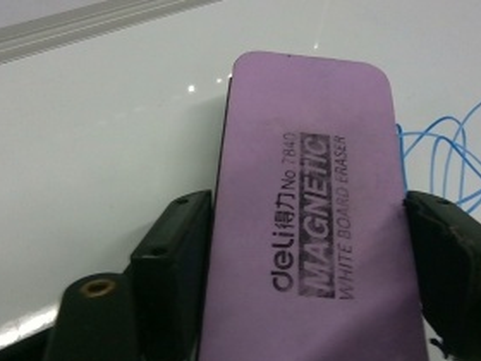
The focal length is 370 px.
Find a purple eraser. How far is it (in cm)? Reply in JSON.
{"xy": [311, 346], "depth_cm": 7.4}
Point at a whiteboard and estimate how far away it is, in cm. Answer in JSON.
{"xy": [64, 138], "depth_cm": 13.2}
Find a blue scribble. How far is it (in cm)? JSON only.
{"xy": [450, 141], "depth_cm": 14.8}
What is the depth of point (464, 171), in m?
0.142
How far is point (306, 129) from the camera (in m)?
0.098
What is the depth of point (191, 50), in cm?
15.6
